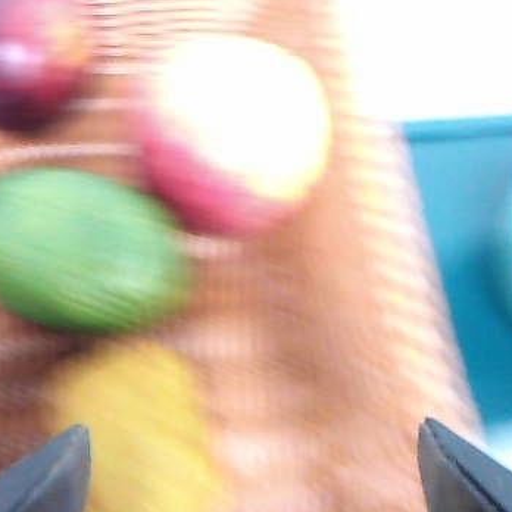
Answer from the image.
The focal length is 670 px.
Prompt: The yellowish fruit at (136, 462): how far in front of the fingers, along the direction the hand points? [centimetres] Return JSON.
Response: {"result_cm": 7.1}

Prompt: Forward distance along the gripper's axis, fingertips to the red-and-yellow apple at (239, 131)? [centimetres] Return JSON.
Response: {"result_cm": 13.3}

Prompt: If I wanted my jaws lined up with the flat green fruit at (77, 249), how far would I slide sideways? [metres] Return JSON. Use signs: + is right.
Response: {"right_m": -0.061}

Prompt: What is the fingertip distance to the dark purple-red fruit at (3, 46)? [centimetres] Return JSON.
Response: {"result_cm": 18.8}

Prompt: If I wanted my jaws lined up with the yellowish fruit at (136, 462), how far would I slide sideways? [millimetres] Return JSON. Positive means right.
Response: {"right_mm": -39}

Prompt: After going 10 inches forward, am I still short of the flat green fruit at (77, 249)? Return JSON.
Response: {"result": false}

